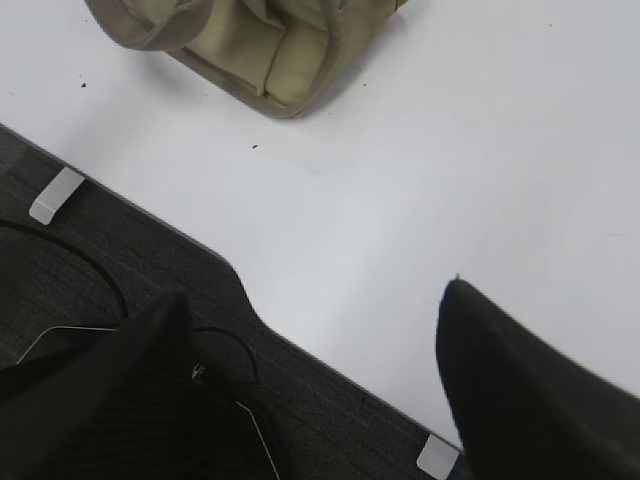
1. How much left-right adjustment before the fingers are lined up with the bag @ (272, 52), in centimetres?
left 2.6 centimetres
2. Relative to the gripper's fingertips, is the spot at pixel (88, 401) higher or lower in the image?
lower
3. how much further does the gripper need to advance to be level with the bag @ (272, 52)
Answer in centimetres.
about 26.0 centimetres
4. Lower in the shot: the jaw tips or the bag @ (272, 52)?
the jaw tips
